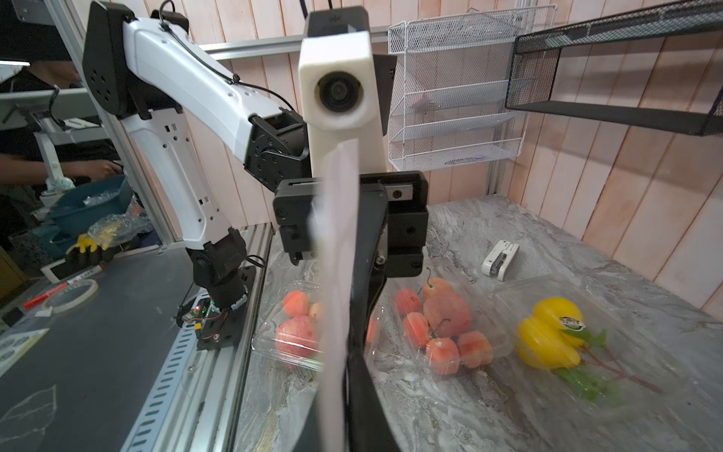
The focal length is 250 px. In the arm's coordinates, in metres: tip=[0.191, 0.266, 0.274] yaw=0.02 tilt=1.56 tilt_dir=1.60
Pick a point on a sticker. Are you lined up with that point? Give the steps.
Sticker: at (576, 325)
Going straight down, the gripper lands: below the picture
Error right in the picture ≈ 0.269 m
Error up in the picture ≈ 0.169 m
Picture right, in the arm's axes = (cos(yaw), sin(yaw)) = (cos(0.02), sin(0.02)) = (1.000, 0.020)
Picture up, in the arm's axes = (-sin(yaw), cos(yaw)) = (-0.020, 1.000)
Move = error right × picture right + error up × picture up = 0.269 × (1.000, 0.020) + 0.169 × (-0.020, 1.000) = (0.266, 0.174) m
New position = tip + move = (0.191, 0.266) + (0.266, 0.174) = (0.457, 0.440) m
Length of the move = √(0.266² + 0.174²) = 0.318 m
Lined up (within 0.02 m)? 0.318 ≥ 0.02, so no
